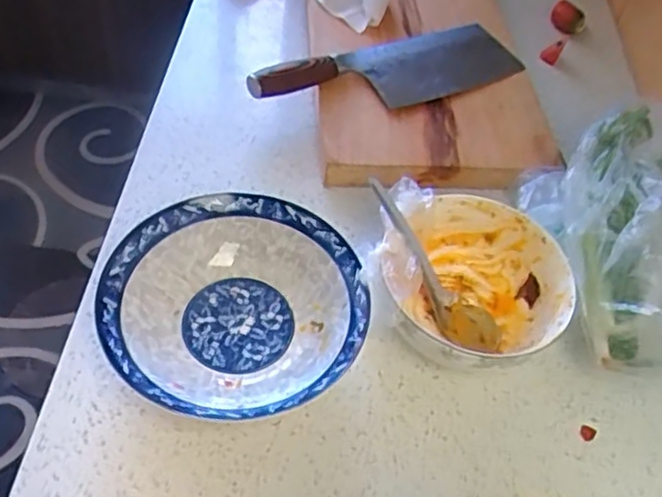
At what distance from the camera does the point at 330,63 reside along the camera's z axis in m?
0.683

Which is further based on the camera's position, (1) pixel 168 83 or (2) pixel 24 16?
(2) pixel 24 16

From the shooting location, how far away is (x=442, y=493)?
48.6 cm

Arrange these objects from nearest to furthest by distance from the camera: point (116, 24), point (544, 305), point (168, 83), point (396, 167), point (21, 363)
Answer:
point (544, 305)
point (396, 167)
point (168, 83)
point (21, 363)
point (116, 24)

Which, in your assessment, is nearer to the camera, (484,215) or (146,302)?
(146,302)

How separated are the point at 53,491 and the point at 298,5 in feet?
1.999

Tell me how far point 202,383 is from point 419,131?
1.121 ft

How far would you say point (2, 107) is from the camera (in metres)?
1.806

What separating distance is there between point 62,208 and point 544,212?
1286mm

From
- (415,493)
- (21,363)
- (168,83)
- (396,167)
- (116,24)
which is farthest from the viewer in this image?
(116,24)

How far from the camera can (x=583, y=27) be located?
2.798 ft

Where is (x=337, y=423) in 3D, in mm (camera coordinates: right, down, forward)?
(5, 133, 503)

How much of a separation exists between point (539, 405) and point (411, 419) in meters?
0.111

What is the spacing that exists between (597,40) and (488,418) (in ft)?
1.880

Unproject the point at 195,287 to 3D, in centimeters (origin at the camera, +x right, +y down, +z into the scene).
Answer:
(-11.4, 3.3, 55.4)

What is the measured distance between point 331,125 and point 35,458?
398 mm

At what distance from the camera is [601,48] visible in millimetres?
848

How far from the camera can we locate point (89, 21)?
151.9 centimetres

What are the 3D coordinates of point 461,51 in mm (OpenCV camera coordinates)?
(159, -239, 801)

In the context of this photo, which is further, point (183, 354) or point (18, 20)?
point (18, 20)

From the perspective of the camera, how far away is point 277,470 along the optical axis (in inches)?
18.80

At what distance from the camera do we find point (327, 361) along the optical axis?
0.492 metres

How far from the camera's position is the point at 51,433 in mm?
476
